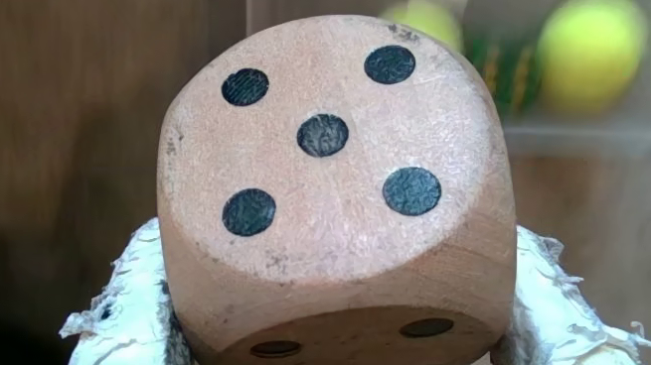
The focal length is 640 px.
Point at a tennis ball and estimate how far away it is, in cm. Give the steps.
Pixel: (597, 28)
Edges: (540, 52), (643, 52)
Apparent span = 643 - 540 = 103 px
True span: about 6.5 cm
Depth = focal length * true span / apparent span = 640 * 6.5 / 103 = 40.4 cm
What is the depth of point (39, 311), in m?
0.55
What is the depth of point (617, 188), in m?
0.50
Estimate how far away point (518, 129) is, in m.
0.43
